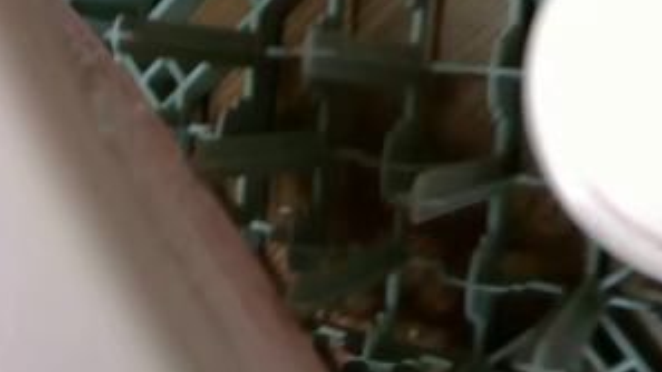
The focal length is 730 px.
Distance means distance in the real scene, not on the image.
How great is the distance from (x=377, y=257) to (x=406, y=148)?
0.042 metres

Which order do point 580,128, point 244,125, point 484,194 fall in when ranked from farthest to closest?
point 244,125
point 484,194
point 580,128

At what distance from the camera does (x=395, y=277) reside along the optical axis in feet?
0.953

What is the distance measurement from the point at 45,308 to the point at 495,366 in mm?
182

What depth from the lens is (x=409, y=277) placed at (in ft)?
0.954

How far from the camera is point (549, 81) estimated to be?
0.171 meters

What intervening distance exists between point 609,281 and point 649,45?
0.109 m

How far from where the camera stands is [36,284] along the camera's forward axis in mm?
132

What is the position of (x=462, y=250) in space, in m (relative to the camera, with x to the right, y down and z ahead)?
(0.051, 0.024, 0.277)

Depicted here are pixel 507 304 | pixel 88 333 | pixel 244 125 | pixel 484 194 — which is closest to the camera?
pixel 88 333

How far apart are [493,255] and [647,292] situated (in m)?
0.053

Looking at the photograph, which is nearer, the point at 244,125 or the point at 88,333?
the point at 88,333

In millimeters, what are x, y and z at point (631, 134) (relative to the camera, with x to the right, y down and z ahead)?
(70, -12, 164)

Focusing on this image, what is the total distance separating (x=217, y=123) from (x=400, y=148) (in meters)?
0.097

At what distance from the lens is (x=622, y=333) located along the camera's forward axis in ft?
0.806

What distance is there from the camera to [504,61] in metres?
0.252

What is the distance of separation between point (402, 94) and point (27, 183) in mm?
170

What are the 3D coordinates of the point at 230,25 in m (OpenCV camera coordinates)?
(-0.043, -0.070, 0.316)

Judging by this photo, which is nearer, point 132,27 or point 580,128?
point 580,128

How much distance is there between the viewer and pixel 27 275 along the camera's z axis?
13.2 cm

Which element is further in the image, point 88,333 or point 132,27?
point 132,27

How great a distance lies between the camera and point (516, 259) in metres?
0.265

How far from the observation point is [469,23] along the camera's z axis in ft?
0.884
